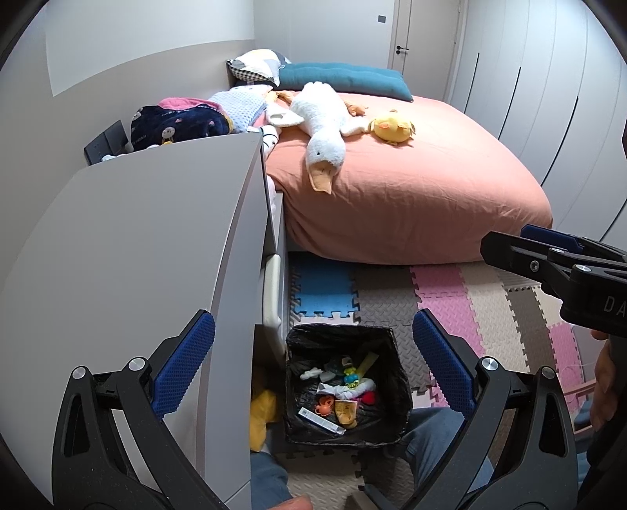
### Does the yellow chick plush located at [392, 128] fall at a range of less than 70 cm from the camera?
No

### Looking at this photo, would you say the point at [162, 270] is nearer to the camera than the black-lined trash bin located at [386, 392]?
Yes

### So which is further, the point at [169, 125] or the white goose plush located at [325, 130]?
white goose plush located at [325, 130]

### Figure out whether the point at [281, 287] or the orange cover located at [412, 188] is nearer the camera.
point at [281, 287]

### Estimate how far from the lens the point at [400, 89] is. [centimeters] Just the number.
154.4

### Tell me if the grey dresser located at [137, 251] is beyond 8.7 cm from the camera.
Yes

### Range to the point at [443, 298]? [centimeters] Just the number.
99.4

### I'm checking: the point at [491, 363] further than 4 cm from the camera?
Yes

